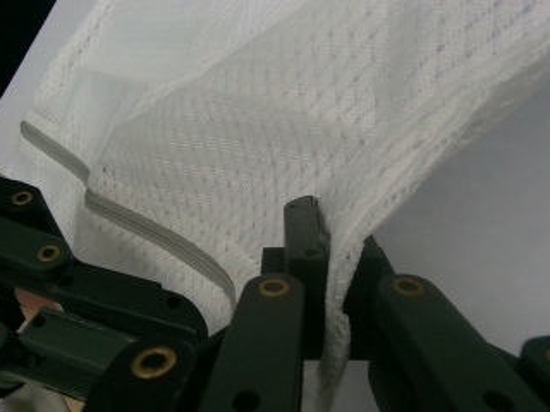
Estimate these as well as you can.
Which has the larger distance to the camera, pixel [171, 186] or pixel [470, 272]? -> It's pixel [171, 186].
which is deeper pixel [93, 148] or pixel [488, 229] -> Pixel [93, 148], by depth.
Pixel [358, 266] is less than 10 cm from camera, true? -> Yep.
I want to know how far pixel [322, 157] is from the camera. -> Looks like 14.9 cm.
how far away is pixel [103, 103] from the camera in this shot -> 27.1 cm, roughly.
